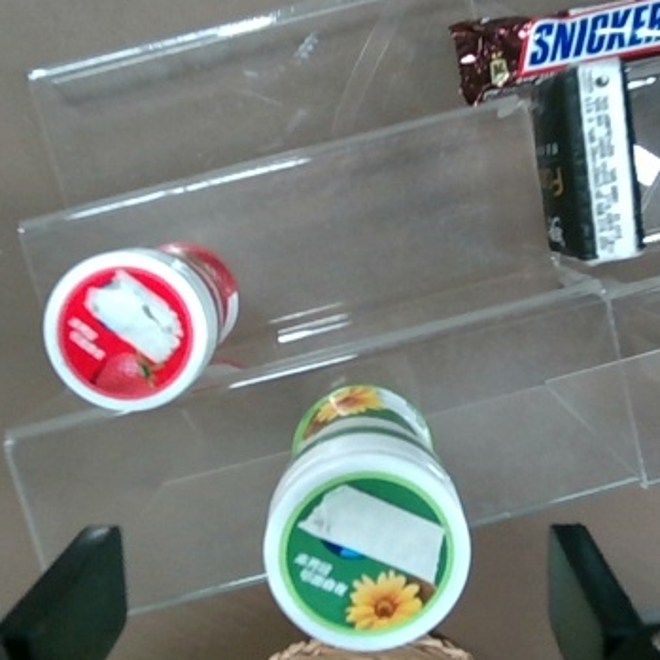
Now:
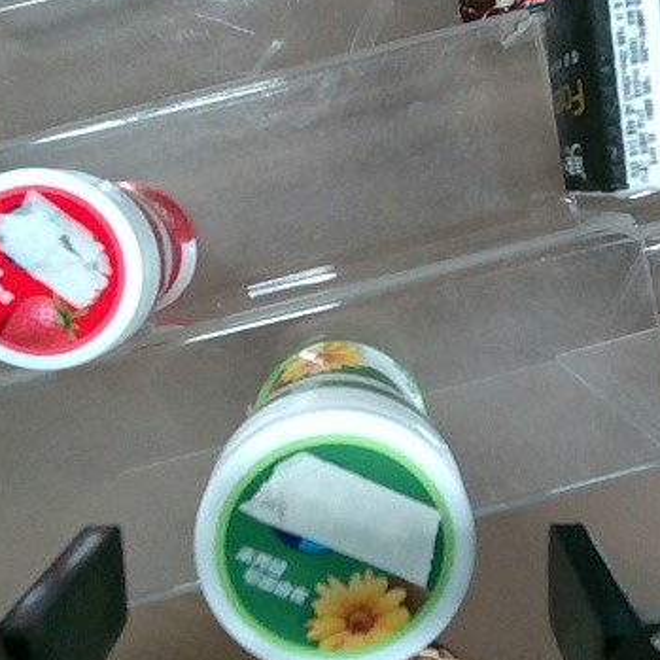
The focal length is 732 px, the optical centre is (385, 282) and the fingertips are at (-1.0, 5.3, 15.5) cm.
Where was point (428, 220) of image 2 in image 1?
[433, 274]
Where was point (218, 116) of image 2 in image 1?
[256, 186]
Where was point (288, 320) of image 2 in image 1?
[320, 367]
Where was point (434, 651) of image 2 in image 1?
[437, 641]
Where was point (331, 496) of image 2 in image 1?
[364, 516]
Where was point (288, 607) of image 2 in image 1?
[332, 598]
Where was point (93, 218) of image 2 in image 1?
[168, 292]
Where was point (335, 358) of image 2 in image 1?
[360, 401]
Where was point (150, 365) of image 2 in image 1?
[207, 404]
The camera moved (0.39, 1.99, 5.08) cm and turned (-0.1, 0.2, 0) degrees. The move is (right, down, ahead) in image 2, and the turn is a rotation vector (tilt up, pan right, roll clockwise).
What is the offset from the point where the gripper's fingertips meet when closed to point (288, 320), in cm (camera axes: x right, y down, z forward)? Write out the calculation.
Same point in image 1: (320, 367)
Lens distortion: small
Without the rotation = (320, 367) rotated by (0.1, -0.2, 0) degrees = (317, 366)
Disparity in y = 366 - 320 = 46 px
Pixels from centre = 366 - 282 = 84 px
Depth = (focal length * move down - pixels from centre * move ahead) / disparity = (732 * 1.99 - 84 * 5.08) / 46 = (1456.68 - 426.72) / 46 = 1029.96 / 46 = 22.4 cm
Right of the camera = (x - centre x) * depth / focal length = (288 - 385) * 22.4 / 732 = -3.0 cm
Down from the camera = (y - centre y) * depth / focal length = (320 - 282) * 22.4 / 732 = 1.2 cm
Offset = (right, down, depth) - fingertips = (-3.0, 1.2, 22.4) - (-1.0, 5.3, 15.5) = (-2.0, -4.1, 6.9) cm
Between the fingers? no
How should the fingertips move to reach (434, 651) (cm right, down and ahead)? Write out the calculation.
Same point in image 1: (437, 641)
Lens distortion: small, but the shift is too small to rely on once the turn is undone
Depth: about 36.7 cm
Right of the camera: about 2.5 cm
Down from the camera: about 18.7 cm
Offset = (right, down, depth) - fingertips = (2.5, 18.7, 36.7) - (-1.0, 5.3, 15.5) = (3.5, 13.4, 21.2) cm
Between the fingers? no
